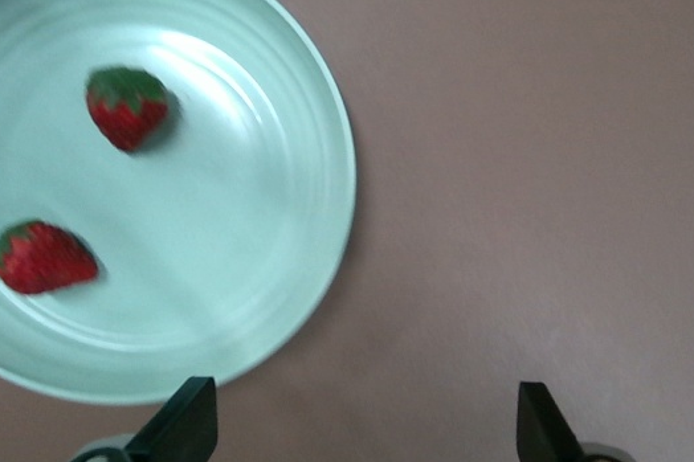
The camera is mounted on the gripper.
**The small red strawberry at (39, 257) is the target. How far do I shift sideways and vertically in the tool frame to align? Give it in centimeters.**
Left 14.2 centimeters and up 4.0 centimeters

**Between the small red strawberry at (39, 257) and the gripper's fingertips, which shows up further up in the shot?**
The small red strawberry at (39, 257)

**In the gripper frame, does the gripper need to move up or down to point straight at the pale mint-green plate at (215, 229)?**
Up

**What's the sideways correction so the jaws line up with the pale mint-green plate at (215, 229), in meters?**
Left 0.077 meters

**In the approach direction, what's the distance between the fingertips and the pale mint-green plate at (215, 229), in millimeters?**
Approx. 81 millimeters

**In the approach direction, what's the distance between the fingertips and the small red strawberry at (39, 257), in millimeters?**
Approx. 53 millimeters

